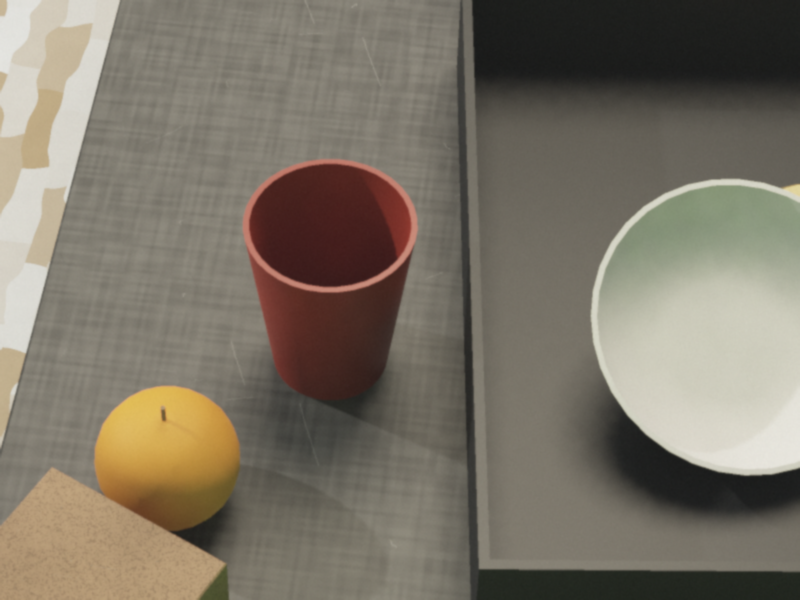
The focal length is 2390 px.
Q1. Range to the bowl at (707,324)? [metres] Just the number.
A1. 1.27

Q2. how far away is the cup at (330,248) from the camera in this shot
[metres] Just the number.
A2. 1.27

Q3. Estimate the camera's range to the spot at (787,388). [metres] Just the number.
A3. 1.26

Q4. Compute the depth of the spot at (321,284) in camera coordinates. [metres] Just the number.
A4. 1.29

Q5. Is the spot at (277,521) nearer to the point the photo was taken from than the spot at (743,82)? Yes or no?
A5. yes

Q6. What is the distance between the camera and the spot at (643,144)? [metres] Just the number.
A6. 1.39

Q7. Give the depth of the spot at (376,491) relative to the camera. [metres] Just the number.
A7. 1.24

